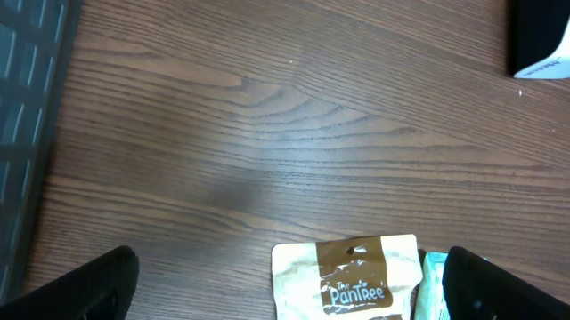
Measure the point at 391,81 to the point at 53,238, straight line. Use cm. Approx. 34.2 centimeters.
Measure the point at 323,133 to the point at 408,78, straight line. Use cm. Approx. 11.1 centimeters.
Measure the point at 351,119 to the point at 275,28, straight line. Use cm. Approx. 11.4 centimeters.
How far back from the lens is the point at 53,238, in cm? Approx. 23.8 centimeters.
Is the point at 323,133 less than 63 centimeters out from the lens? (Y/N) Y.
